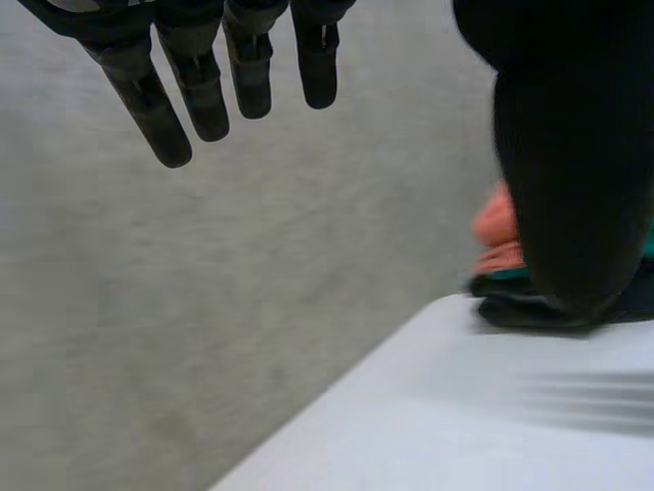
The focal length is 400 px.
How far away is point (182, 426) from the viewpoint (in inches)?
22.14

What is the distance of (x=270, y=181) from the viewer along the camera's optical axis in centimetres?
75.8

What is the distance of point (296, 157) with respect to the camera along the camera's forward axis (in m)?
0.812

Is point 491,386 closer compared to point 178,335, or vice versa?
point 491,386

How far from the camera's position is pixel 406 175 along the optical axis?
3.371 ft

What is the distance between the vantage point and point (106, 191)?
22.53 inches

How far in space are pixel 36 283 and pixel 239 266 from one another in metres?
0.281

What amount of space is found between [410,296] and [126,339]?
603 millimetres

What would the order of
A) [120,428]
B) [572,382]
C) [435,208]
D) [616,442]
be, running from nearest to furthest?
[616,442] < [572,382] < [120,428] < [435,208]

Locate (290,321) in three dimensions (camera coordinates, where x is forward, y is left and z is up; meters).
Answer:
(0.713, 0.066, -0.129)

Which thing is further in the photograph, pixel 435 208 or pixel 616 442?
pixel 435 208

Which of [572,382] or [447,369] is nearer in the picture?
[572,382]

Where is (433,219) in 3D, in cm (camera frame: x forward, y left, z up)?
(105.7, -27.8, 7.8)

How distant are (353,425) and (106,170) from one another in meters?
0.497

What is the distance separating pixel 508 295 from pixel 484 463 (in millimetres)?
243

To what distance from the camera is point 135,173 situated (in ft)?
1.979

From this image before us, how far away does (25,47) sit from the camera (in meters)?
0.550

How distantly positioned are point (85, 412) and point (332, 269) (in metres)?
0.466

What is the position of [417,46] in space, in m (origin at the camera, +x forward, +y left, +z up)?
(1.214, -0.272, 0.616)

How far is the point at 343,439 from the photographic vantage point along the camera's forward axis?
498 millimetres

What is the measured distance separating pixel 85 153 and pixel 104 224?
106 mm

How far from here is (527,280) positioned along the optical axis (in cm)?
51.6

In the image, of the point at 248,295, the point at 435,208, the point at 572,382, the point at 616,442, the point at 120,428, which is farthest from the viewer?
the point at 435,208
